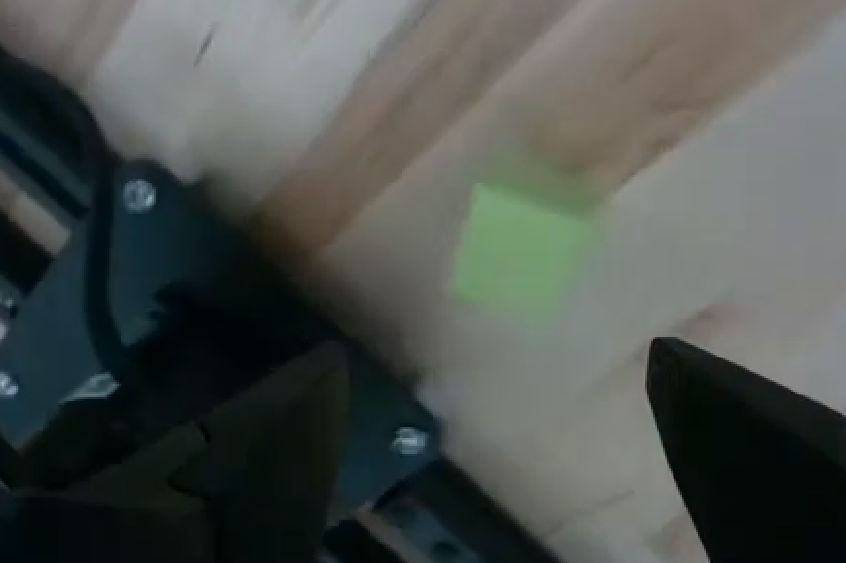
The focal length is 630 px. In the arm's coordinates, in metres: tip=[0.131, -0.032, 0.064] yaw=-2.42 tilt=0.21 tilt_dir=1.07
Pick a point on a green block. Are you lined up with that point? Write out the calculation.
Green block: at (531, 230)
Where the gripper would land: (521, 252)
Error right in the image: about 0.001 m
Error up in the image: about 0.006 m
Image right, in the arm's axes = (cos(yaw), sin(yaw)) = (cos(-2.42), sin(-2.42)) = (-0.751, -0.661)
Image up, in the arm's axes = (-sin(yaw), cos(yaw)) = (0.661, -0.751)
Move = error right * image right + error up * image up = 0.001 * (-0.751, -0.661) + 0.006 * (0.661, -0.751) = (0.003, -0.005) m
New position = tip + move = (0.131, -0.032) + (0.003, -0.005) = (0.134, -0.037) m
Length of the move = sqrt(0.003^2 + (-0.005)^2) = 0.006 m
Lined up (within 0.02 m)? 0.006 < 0.02, so yes
